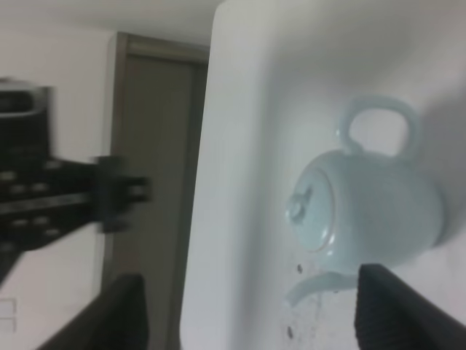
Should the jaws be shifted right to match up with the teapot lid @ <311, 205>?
Yes
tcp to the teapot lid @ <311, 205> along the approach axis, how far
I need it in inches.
Roughly 4.3 inches
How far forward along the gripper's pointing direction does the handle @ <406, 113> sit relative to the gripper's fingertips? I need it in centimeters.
Roughly 17.6 centimeters
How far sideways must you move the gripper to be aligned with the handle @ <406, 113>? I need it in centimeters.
Right by 11.3 centimeters
